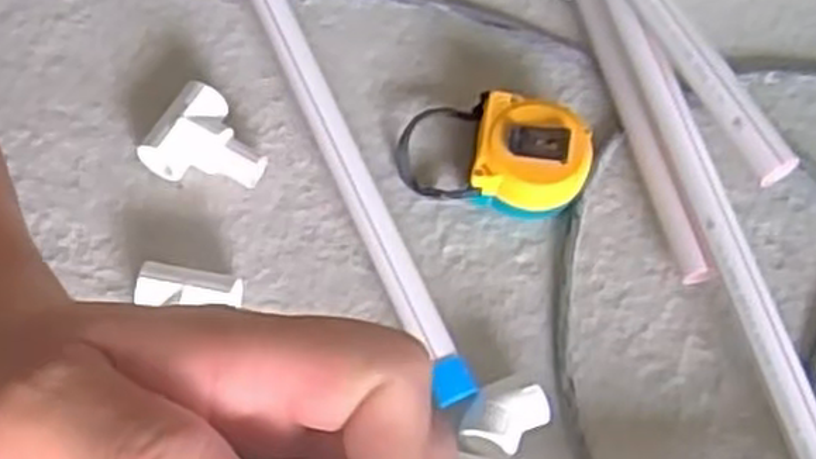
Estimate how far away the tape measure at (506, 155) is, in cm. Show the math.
Endpoints: (399, 135), (592, 173)
Actual size ~ 11.1 cm
Size in pixels = sqrt((592 - 399)**2 + (173 - 135)**2) = 197 px
Focal length ~ 990 px
Depth = focal length * actual size / size in pixels = 990 * 11.1 / 197 = 55.8 cm
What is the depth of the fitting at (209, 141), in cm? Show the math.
Endpoints: (162, 115), (255, 187)
Actual size ~ 6.8 cm
Size in pixels = sqrt((255 - 162)**2 + (187 - 115)**2) = 118 px
Depth = focal length * actual size / size in pixels = 990 * 6.8 / 118 = 57.1 cm
